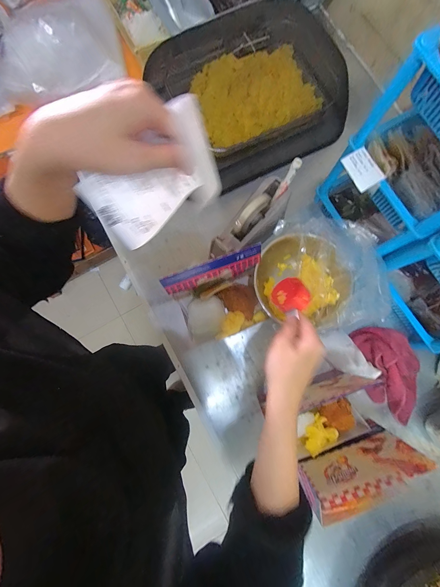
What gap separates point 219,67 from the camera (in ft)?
1.977

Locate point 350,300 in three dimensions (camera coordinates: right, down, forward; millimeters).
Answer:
(230, 13, 435)

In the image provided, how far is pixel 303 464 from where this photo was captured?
1.425 ft

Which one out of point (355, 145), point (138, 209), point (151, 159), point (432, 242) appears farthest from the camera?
point (355, 145)

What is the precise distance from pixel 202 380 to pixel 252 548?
0.282m

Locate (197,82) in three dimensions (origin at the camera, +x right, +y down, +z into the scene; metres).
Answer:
(-0.056, -0.517, 0.606)

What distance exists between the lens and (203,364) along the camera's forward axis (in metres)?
0.525

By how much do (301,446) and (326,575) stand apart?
24.2cm

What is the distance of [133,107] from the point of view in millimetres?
184

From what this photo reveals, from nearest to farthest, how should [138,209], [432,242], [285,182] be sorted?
[138,209] → [432,242] → [285,182]

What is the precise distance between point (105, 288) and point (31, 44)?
926mm

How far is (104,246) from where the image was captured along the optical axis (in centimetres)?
124.0

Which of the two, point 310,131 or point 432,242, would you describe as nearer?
point 432,242

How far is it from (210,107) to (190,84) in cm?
8.6

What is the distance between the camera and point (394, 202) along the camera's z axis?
39.2 centimetres

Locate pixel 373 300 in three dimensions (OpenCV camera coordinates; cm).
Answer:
(26.4, 1.1, 42.5)

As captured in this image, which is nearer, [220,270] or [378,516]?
[220,270]

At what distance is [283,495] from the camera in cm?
26.0

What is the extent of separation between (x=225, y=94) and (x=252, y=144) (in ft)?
0.488

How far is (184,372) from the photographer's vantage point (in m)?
0.523

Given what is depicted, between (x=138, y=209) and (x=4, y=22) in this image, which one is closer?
(x=138, y=209)

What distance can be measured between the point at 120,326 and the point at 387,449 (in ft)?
3.823

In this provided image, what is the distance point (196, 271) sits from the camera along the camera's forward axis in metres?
0.405
